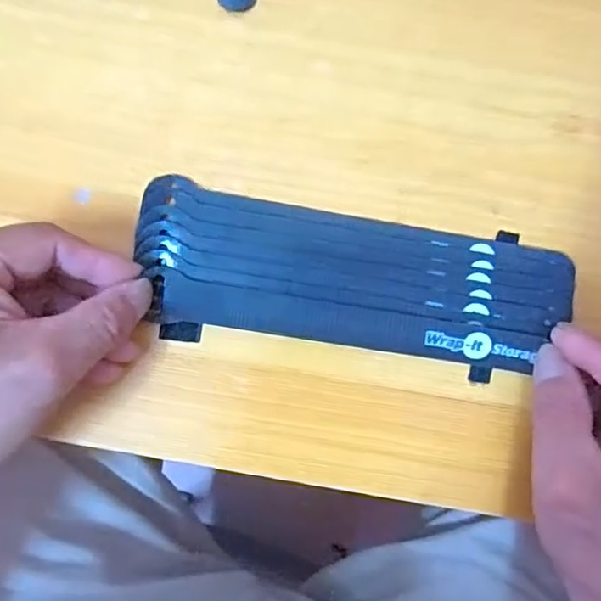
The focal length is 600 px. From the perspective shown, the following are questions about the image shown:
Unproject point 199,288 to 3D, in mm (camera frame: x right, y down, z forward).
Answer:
(-47, -6, 276)

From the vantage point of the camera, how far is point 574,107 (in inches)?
11.47

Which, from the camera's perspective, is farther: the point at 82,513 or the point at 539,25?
the point at 82,513

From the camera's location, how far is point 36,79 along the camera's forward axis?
0.927 feet

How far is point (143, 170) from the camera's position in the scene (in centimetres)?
28.1

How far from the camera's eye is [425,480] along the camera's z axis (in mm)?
282

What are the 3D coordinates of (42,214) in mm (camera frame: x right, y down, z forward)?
(-121, -40, 281)

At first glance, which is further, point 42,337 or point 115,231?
point 115,231

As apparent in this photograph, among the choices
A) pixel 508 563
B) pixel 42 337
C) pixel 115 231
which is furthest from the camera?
pixel 508 563

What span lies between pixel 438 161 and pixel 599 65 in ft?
0.29

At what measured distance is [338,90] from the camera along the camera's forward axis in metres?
0.29

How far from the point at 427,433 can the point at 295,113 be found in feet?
0.54

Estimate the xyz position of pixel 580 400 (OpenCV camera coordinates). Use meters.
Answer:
(0.117, 0.042, 0.252)

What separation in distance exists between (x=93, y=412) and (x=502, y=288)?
0.20 metres

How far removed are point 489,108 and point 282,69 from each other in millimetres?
100

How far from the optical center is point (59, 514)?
0.34 meters

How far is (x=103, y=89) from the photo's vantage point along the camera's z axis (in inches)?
11.19

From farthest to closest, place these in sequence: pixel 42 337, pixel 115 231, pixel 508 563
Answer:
1. pixel 508 563
2. pixel 115 231
3. pixel 42 337

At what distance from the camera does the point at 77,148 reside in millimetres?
281

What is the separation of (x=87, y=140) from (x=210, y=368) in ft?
0.40

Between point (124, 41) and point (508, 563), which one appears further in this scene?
point (508, 563)

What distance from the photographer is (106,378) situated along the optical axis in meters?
0.27

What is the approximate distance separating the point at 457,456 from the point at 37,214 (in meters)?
0.23
